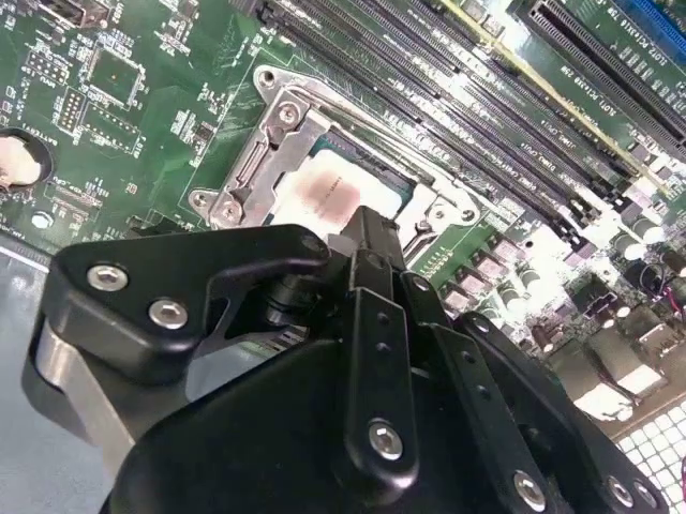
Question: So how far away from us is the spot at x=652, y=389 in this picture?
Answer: 18.9 centimeters

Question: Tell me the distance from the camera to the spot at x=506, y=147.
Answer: 16.0 centimeters

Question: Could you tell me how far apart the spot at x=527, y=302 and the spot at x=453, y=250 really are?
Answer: 4.9 centimeters

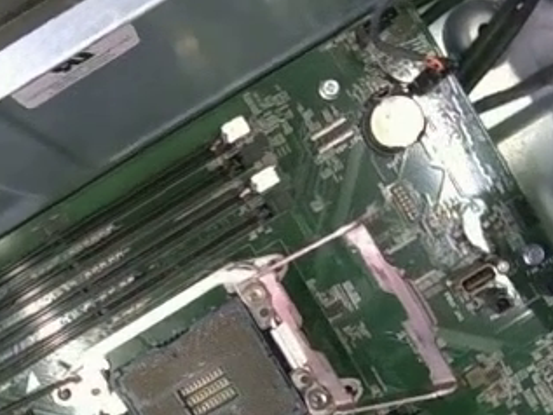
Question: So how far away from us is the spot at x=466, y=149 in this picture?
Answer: 27.3 centimeters

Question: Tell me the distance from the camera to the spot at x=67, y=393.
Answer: 25.8 centimeters

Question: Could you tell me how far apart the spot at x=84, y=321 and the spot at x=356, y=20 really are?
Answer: 15.4 centimeters

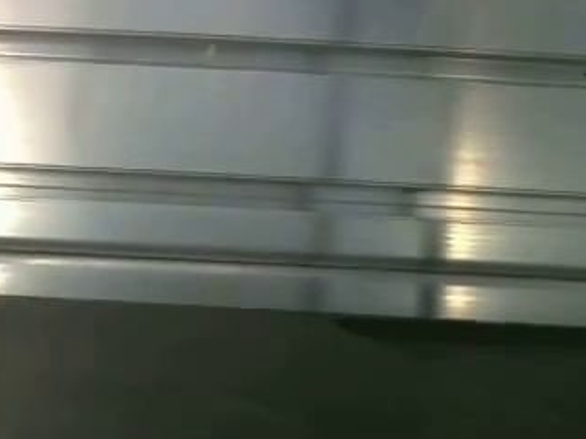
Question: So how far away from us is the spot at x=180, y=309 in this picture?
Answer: 22.6 centimeters

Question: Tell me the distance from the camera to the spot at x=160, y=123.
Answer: 22.5 centimeters

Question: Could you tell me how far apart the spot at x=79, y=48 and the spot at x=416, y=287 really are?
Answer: 12.9 centimeters

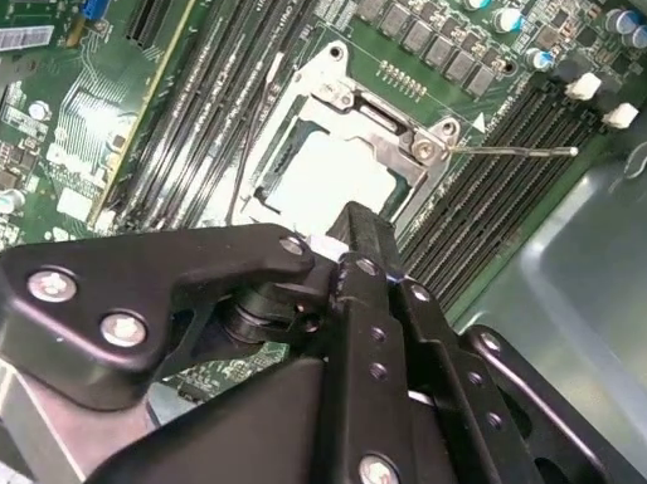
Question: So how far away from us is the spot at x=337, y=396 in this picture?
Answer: 7.3 centimeters

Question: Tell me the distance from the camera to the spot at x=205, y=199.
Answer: 22.4 centimeters

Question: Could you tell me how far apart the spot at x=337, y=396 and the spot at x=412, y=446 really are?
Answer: 1.3 centimeters

